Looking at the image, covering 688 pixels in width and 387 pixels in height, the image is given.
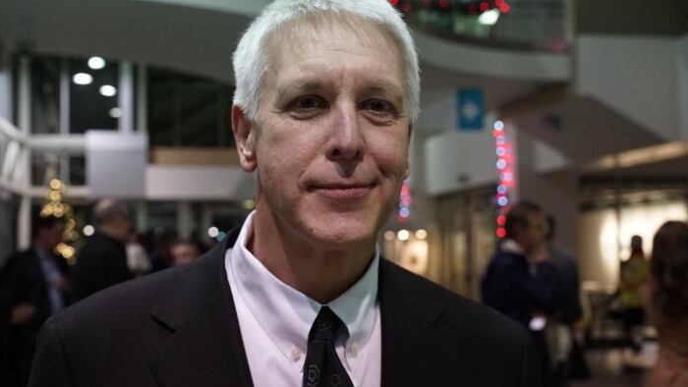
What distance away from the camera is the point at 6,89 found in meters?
13.1

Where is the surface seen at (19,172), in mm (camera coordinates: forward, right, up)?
(13681, -5127, 334)

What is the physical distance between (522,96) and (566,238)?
9.08ft

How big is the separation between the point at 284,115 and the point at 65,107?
17.0 meters

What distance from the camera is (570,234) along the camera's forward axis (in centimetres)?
1376

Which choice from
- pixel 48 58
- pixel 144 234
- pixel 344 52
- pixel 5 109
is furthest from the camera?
pixel 48 58

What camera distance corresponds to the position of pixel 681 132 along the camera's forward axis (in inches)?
437

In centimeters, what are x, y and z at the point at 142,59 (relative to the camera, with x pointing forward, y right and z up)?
(866, -201, 134)

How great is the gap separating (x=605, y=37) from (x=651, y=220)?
3971mm

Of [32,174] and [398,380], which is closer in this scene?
[398,380]

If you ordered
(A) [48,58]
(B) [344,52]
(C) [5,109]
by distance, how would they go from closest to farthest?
(B) [344,52]
(C) [5,109]
(A) [48,58]

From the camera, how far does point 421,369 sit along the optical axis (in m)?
1.31

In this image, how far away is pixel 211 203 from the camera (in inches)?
729

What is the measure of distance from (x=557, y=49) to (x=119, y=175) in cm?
601

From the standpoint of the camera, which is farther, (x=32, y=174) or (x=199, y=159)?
(x=199, y=159)

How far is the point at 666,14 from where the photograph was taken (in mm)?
11471

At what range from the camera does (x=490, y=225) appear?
51.2 feet

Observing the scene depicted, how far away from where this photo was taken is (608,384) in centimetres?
927

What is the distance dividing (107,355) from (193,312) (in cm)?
14

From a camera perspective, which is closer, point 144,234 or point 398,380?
point 398,380

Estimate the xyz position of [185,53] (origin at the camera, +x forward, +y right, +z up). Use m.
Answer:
(8.30, -1.52, 1.34)

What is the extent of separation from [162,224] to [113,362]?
17222mm

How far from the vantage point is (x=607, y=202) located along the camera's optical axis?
14378mm
